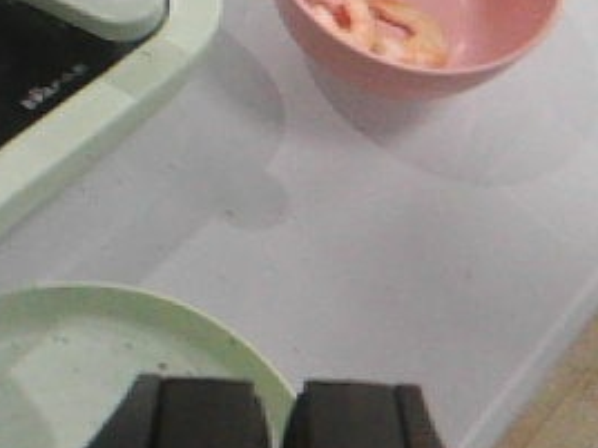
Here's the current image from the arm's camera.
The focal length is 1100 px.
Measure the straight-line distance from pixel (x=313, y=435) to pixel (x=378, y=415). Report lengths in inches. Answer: 0.3
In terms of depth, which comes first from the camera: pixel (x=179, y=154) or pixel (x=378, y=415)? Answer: pixel (x=378, y=415)
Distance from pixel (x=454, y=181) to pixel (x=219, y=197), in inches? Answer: 4.3
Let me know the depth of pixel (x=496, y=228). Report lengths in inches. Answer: 19.4
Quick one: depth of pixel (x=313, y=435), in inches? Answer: 4.0
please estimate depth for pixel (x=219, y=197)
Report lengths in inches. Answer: 18.4
